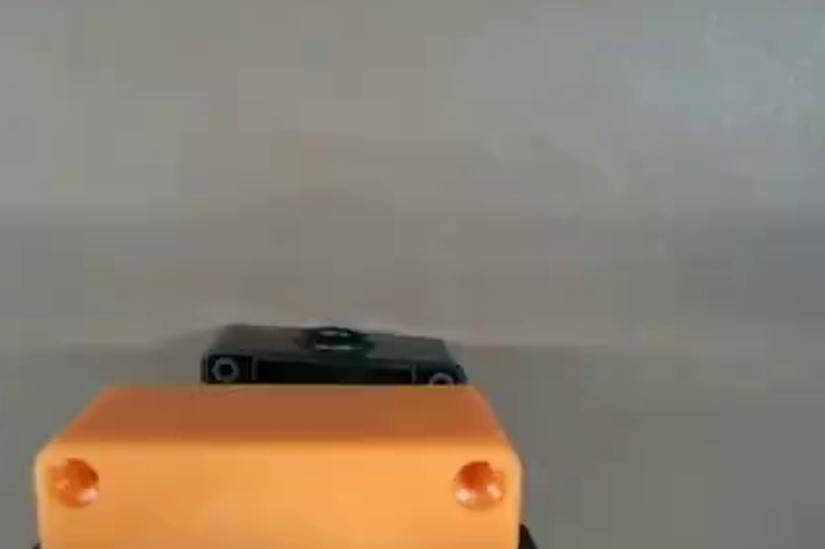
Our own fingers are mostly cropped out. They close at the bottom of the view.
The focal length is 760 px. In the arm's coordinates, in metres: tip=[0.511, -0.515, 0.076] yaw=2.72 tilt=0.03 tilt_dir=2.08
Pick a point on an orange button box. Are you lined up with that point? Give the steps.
Orange button box: at (278, 542)
Going straight down, the gripper lands at: (295, 541)
Offset right in the image ≈ -0.001 m
Offset up in the image ≈ 0.018 m
Image right, in the arm's axes = (cos(yaw), sin(yaw)) = (cos(2.72), sin(2.72)) = (-0.912, 0.409)
Image up, in the arm's axes = (-sin(yaw), cos(yaw)) = (-0.409, -0.912)
Move = offset right · image right + offset up · image up = -0.001 · (-0.912, 0.409) + 0.018 · (-0.409, -0.912) = (-0.006, -0.017) m
Target = tip + move = (0.511, -0.515) + (-0.006, -0.017) = (0.505, -0.532) m
Distance to move = √((-0.006)² + (-0.017)²) = 0.018 m
Lined up (within 0.02 m)? 0.018 < 0.02, so yes
